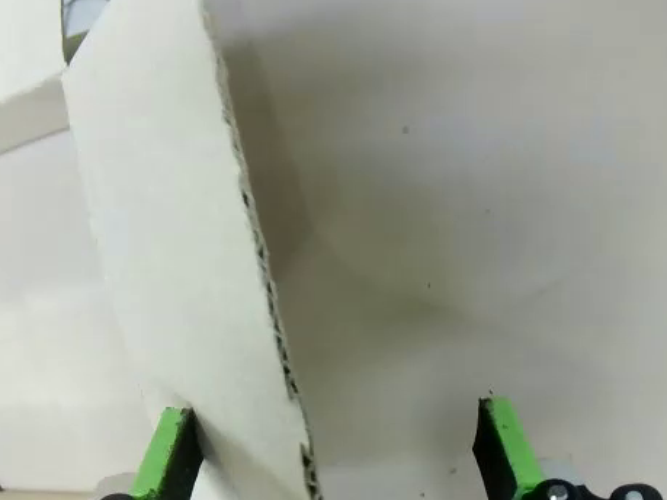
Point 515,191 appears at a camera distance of 275 mm.
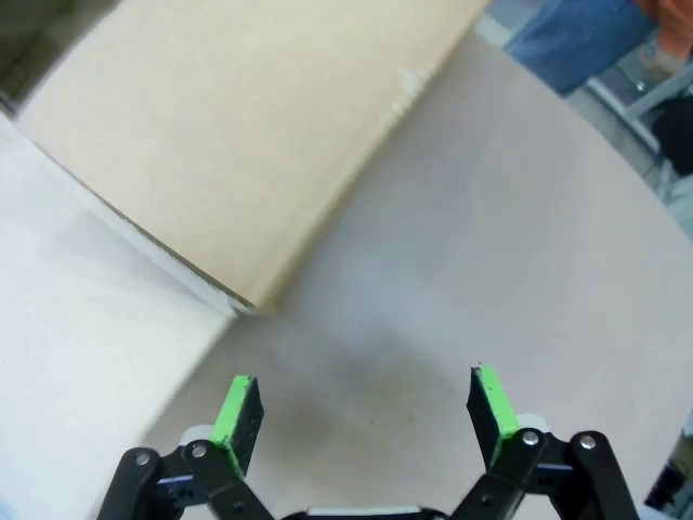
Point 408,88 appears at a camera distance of 162 mm.
